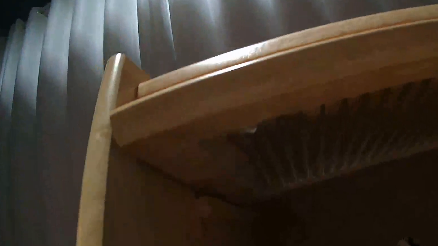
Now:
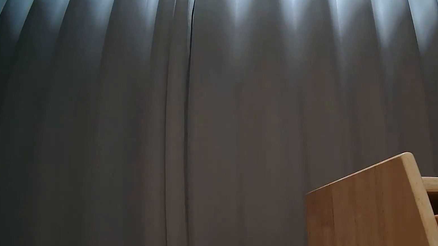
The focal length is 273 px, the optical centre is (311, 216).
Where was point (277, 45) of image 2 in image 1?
[255, 30]
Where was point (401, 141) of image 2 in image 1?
hidden
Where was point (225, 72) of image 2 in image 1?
hidden
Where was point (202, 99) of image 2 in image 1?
hidden
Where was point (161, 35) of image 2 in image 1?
[147, 66]
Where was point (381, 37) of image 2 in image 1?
out of view
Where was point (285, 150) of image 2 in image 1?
hidden
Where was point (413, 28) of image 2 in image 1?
out of view
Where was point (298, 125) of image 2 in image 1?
hidden
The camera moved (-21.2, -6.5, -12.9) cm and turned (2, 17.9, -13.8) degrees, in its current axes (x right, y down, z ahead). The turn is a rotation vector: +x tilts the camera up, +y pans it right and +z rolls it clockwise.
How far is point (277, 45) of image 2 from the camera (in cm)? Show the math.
Match in image 1: (255, 30)
Lens distortion: too large to triangulate
Depth: about 109.4 cm
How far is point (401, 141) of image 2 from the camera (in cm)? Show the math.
Match in image 1: hidden, so can't triangulate
Depth: about 124.0 cm
